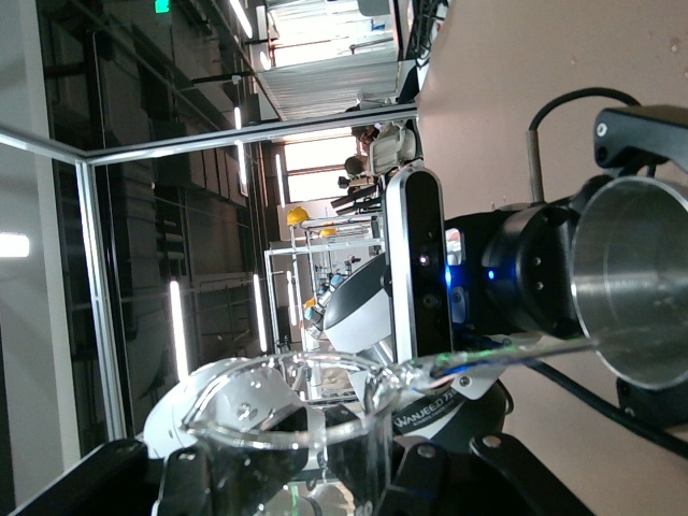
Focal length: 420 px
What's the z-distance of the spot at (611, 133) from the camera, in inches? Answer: approximately 4.9 inches
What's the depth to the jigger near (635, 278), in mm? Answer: approximately 145 millimetres
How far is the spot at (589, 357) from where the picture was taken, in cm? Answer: approximately 44.2 centimetres
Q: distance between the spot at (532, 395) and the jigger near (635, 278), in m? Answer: approximately 0.553 metres
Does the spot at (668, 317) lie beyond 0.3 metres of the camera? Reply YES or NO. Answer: NO
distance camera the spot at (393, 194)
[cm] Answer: approximately 18.5 centimetres
